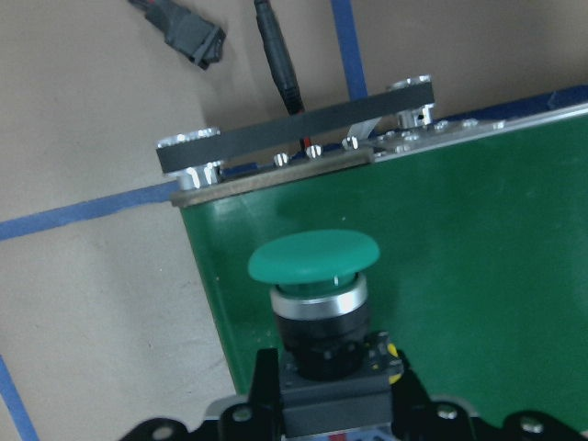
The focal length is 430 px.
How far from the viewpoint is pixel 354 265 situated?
0.415ft

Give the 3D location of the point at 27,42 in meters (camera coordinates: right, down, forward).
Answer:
(-0.133, -0.089, 0.210)

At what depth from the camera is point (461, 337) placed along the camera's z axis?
7.33 inches

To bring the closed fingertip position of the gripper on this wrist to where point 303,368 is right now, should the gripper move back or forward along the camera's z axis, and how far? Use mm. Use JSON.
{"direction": "back", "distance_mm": 33}

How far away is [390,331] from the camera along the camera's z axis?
183 mm

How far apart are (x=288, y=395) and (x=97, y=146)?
0.558 feet

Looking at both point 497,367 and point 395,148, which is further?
point 497,367

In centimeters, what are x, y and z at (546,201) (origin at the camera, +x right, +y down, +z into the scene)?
(10.3, -0.8, 17.5)

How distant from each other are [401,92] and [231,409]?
143 millimetres

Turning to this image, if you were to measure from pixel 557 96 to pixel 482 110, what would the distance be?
4.3 centimetres

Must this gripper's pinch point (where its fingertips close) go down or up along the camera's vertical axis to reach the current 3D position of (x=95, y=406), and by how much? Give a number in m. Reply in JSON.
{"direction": "down", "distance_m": 0.055}

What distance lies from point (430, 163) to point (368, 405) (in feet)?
0.313

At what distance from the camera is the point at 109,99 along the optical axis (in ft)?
0.718

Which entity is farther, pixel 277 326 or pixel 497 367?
pixel 497 367

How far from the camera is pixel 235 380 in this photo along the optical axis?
0.605 feet

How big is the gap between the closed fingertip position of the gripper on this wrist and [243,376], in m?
0.042

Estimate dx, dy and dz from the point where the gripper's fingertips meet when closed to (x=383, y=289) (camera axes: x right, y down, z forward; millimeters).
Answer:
(24, -29, 18)

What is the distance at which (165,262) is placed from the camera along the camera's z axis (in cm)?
24.1

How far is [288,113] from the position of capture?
0.741ft

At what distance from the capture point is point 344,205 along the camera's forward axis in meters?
0.168

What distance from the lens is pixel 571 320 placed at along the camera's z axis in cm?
18.9

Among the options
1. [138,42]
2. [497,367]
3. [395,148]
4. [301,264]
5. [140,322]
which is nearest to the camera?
[301,264]

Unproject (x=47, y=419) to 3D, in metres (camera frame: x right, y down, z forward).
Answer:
(-0.152, 0.120, 0.258)

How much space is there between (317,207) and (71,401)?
0.205 metres

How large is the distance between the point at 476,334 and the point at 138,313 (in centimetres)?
18.1

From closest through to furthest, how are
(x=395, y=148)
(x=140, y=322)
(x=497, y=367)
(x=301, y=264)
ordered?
(x=301, y=264) < (x=395, y=148) < (x=497, y=367) < (x=140, y=322)

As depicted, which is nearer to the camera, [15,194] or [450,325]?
[450,325]
